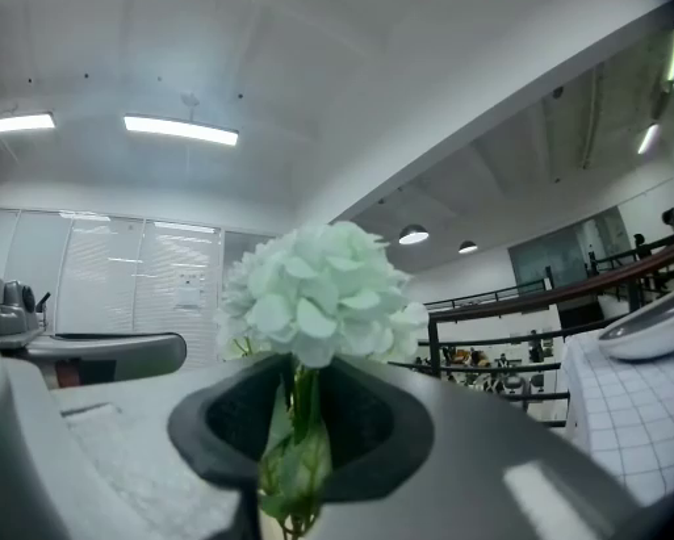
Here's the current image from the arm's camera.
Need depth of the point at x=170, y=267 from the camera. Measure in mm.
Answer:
2054 mm.
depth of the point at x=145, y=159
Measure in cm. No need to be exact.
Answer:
195 cm.
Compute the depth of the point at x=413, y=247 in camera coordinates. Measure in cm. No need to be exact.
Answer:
749 cm.
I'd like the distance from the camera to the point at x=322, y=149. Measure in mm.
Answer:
2619 mm.
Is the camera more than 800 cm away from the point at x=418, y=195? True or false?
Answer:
False.
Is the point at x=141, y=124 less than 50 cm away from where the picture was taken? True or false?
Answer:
False.
